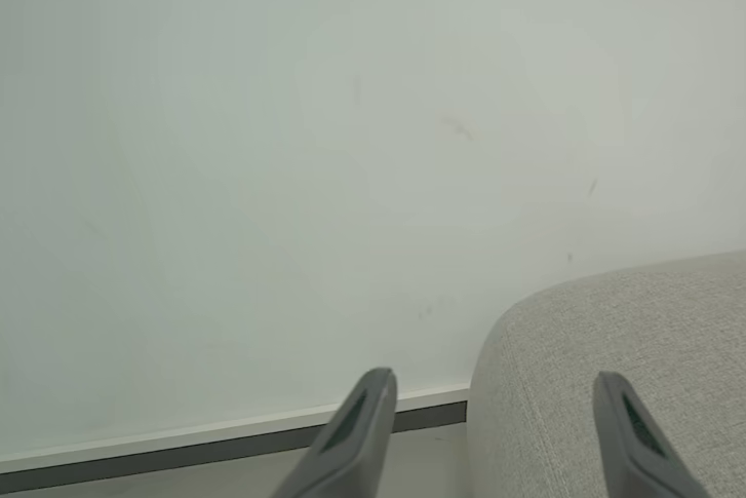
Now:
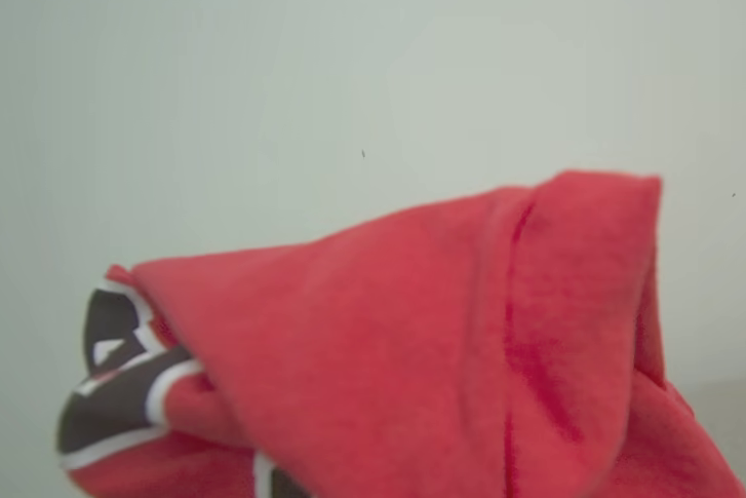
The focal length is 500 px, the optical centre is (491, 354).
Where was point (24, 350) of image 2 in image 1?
[67, 227]
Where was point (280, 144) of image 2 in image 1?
out of view
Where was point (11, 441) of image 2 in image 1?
[75, 328]
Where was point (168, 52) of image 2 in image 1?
out of view
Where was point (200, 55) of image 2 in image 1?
out of view
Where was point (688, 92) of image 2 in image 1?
out of view
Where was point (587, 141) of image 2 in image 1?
out of view
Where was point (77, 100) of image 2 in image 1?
out of view
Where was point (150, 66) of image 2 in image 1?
out of view
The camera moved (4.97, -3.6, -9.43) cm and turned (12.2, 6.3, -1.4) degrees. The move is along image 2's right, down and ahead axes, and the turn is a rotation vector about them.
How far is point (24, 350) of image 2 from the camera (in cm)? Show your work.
Match in image 1: (67, 227)
Lens distortion: too large to triangulate
Estimated depth ≈ 61.1 cm
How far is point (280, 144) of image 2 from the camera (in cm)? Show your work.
Match in image 1: out of view, so can't triangulate
Estimated depth ≈ 59.9 cm
